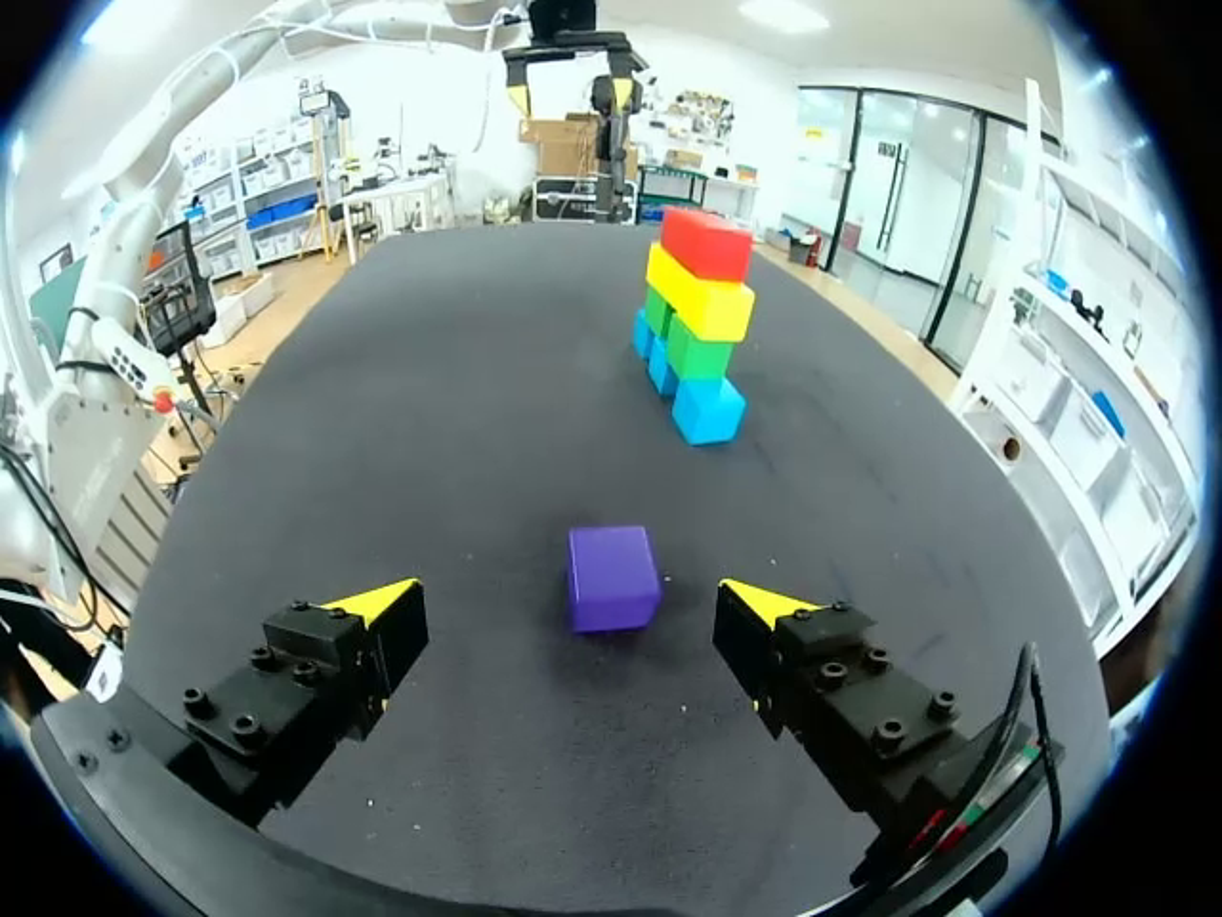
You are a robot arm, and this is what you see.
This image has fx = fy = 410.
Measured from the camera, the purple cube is 13.4 cm away.
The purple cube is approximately 3.2 cm in width.
